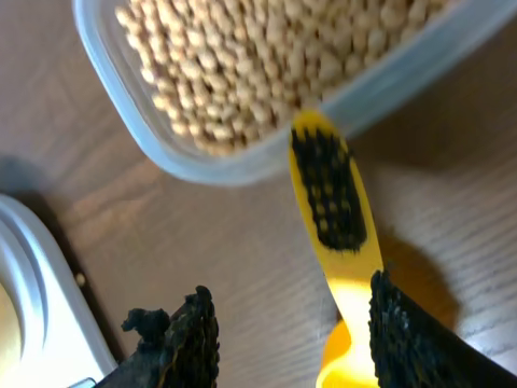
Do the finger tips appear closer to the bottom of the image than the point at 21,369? no
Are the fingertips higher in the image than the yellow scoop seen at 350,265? no
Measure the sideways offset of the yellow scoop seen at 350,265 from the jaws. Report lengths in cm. 2.3 cm right
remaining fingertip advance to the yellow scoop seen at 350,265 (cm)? 2.2 cm
